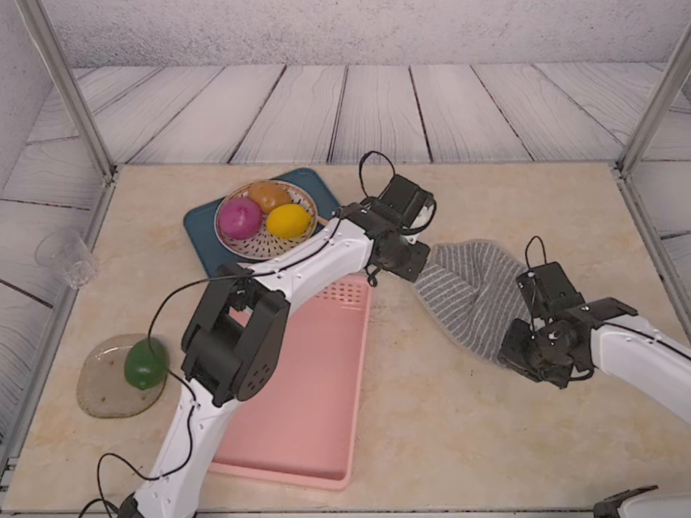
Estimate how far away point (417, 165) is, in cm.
125.4
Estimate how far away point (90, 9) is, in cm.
98.8
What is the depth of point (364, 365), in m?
0.85
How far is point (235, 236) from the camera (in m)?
1.08
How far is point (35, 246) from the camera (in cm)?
99.8
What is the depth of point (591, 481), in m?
0.81
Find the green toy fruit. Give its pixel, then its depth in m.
(146, 364), 0.873 m
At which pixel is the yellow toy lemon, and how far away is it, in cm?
(290, 220), 108.0 cm
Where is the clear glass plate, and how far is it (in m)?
(104, 389), 0.895 m
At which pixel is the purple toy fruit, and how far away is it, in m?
(238, 217), 1.057 m
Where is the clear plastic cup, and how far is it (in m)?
(66, 251), 1.048 m
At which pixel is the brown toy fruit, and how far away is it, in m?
(269, 195), 1.115 m
